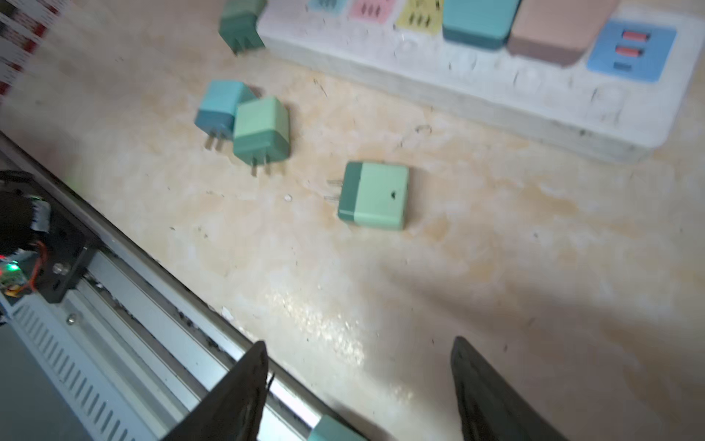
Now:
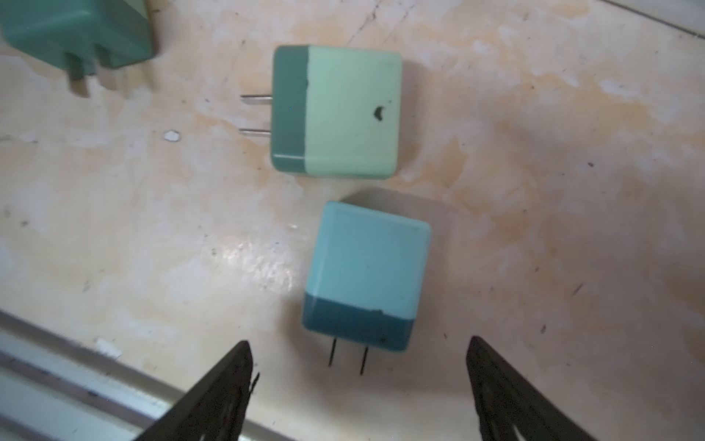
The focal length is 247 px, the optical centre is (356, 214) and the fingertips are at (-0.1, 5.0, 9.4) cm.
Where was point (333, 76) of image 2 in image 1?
[372, 176]
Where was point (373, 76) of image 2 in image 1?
[392, 177]
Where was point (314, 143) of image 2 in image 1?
[360, 206]
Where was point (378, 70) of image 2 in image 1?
[395, 174]
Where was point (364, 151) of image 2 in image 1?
[384, 213]
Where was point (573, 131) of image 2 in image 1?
[521, 213]
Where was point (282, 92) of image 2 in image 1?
[347, 182]
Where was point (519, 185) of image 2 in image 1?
[485, 244]
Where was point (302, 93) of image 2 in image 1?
[357, 183]
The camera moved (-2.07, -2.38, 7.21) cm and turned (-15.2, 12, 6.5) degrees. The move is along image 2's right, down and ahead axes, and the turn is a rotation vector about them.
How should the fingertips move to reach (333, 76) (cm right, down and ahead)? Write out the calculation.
In image 1: (372, 176)
Lens distortion: small, but non-square pixels can throw off triangulation
Depth ~ 8.2 cm
Right of the camera ~ -0.8 cm
Down from the camera ~ -4.3 cm
Offset = (right, down, depth) - fingertips = (-0.8, -4.3, 8.2) - (-0.1, 5.0, 9.4) = (-0.7, -9.3, -1.2) cm
If I closed now, would that point be between the fingertips? no
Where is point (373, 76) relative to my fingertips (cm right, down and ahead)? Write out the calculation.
In image 1: (392, 177)
Lens distortion: small
Without the rotation = (392, 177) rotated by (15.2, -12, -6.5) degrees = (332, 105)
Disparity in x = 332 - 373 = -41 px
Pixels from centre = 332 - 356 = -24 px
Depth = (focal length * move right - pixels from centre * move ahead) / disparity = (247 * (-2.07) - (-24) * 7.21) / (-41) = (-511.29 - (-173.04)) / (-41) = -338.25 / (-41) = 8.2 cm
Right of the camera ~ 0.5 cm
Down from the camera ~ -4.3 cm
Offset = (right, down, depth) - fingertips = (0.5, -4.3, 8.2) - (-0.1, 5.0, 9.4) = (0.6, -9.3, -1.2) cm
If I closed now, would that point be between the fingertips? no
